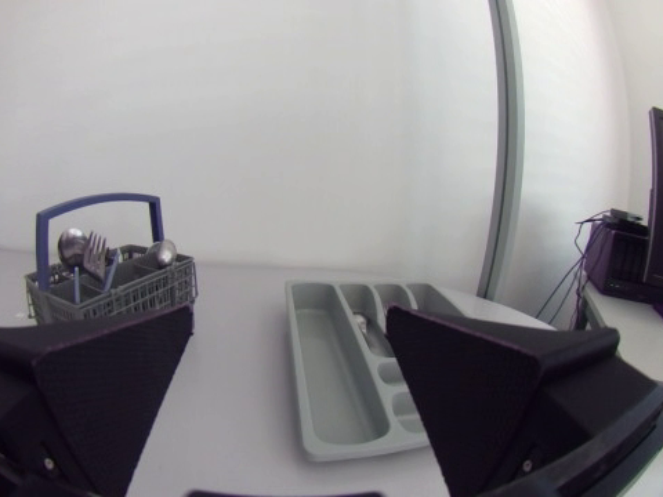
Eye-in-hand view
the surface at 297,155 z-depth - 757 mm
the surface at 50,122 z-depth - 567 mm
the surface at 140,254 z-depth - 449 mm
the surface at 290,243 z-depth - 810 mm
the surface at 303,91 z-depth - 719 mm
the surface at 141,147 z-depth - 662 mm
